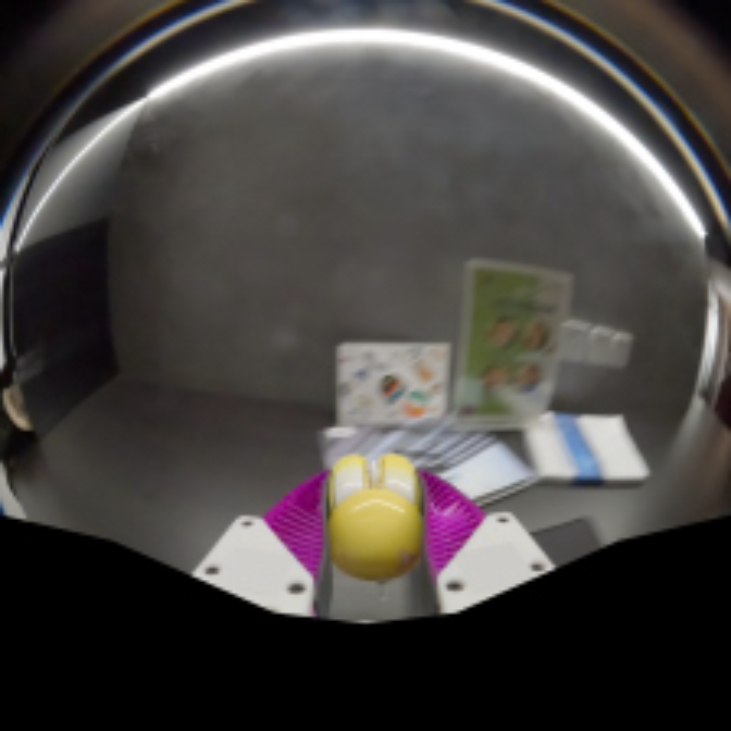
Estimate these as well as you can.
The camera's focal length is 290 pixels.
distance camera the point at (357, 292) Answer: 524 mm.
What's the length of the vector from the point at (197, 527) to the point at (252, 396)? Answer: 363 mm.
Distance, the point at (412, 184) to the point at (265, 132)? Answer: 324 mm.
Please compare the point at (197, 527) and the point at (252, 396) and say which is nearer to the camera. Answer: The point at (197, 527).
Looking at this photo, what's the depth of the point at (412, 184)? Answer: 445 mm.
